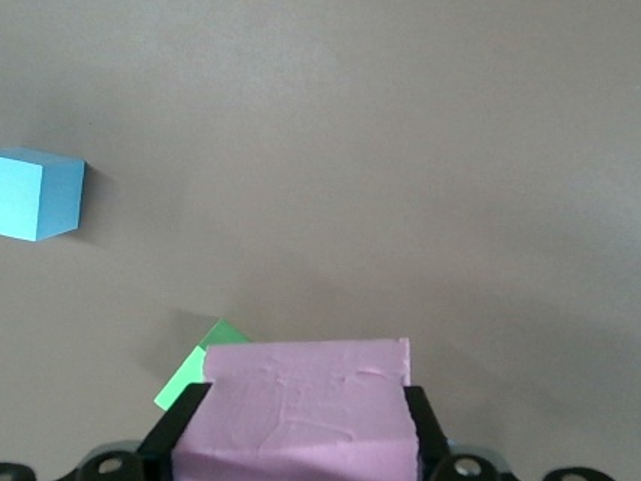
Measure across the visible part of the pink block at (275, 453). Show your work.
True span ≈ 5.4 cm
Endpoints: (174, 453), (417, 453)
Span in the image = 417 - 174 = 243 px
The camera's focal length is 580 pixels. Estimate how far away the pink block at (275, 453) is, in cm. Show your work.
Distance from the camera = focal length · true span / span in the image = 580 · 5.4 / 243 = 12.9 cm
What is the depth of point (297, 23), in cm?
45.1
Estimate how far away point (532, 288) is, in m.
0.465
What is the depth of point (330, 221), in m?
0.472
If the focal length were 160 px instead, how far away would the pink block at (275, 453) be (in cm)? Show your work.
Distance from the camera = focal length · true span / span in the image = 160 · 5.4 / 243 = 3.6 cm
